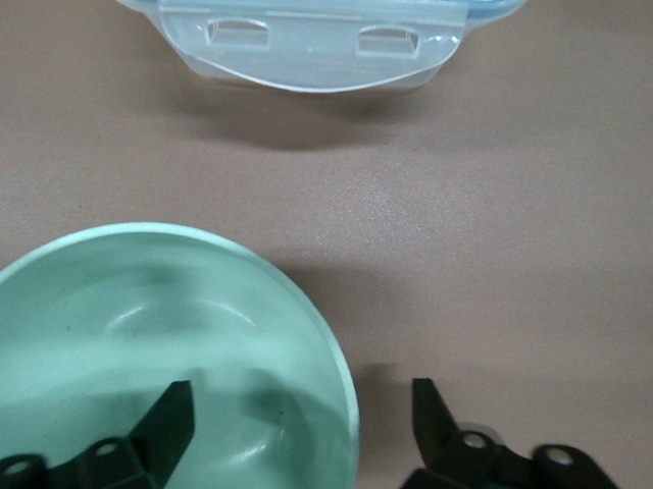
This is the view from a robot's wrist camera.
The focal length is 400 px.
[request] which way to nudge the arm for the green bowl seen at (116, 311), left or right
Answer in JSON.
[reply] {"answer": "left"}
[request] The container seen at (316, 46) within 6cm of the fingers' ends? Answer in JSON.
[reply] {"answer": false}
